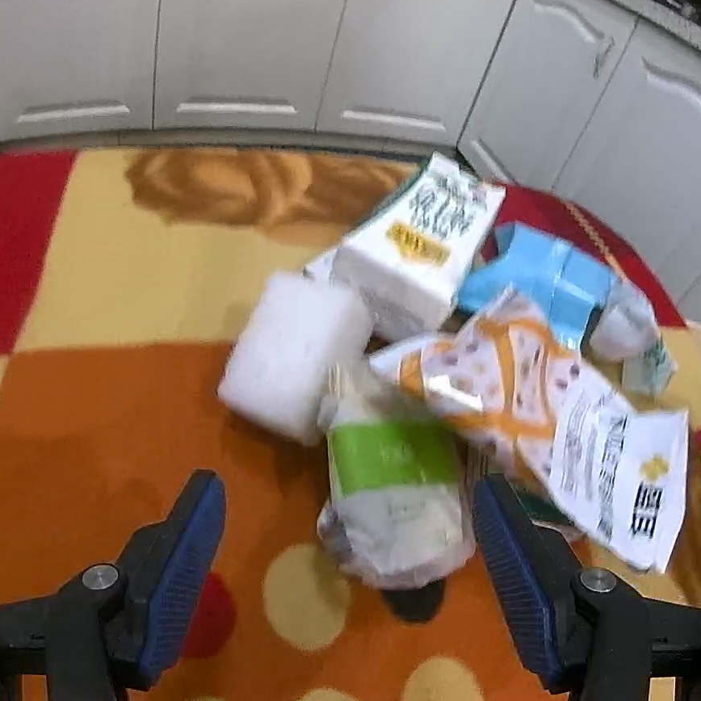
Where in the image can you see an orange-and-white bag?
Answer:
(557,426)
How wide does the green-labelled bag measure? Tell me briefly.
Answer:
The green-labelled bag: about 0.046 m.
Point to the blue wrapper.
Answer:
(549,280)
